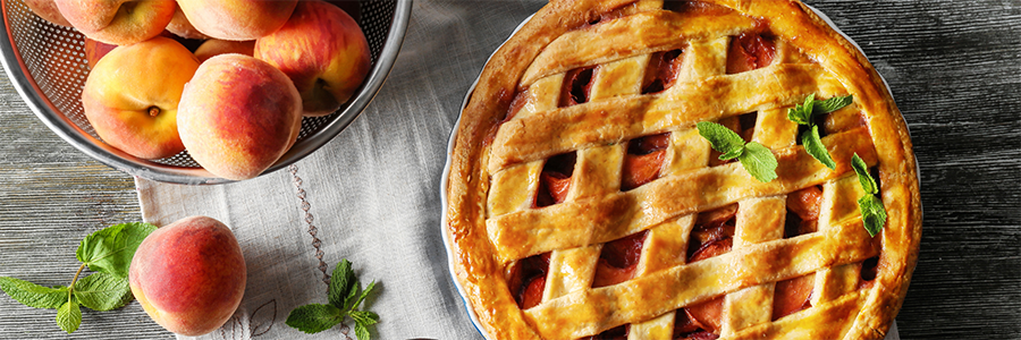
Query: How far away does the peach at column 238, row 116 sit from the point where this was shot?
Result: 0.383 m
Query: Depth of the green leaf at column 112, row 247 from the viewer?
Result: 0.523 m
Query: Which has the lower depth value, the spot at pixel column 1006, row 172 or the spot at pixel column 695, row 69?
Result: The spot at pixel column 695, row 69
Query: Say which is nearer to the lens: the mint sprig at column 869, row 198 or the spot at pixel column 1, row 122.
Result: The mint sprig at column 869, row 198
Query: What's the depth to the spot at pixel column 26, row 219?
Result: 0.551 m
